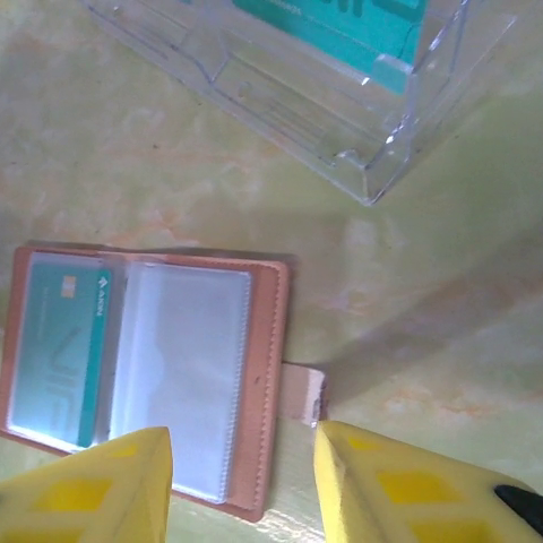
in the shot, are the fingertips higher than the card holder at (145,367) No.
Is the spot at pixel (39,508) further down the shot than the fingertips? Yes.
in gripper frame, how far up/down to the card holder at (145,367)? It's 5.4 centimetres down.
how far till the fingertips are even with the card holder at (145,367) 9.8 centimetres in the pointing direction.
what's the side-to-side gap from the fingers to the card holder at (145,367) Estimate: 4.3 centimetres left.
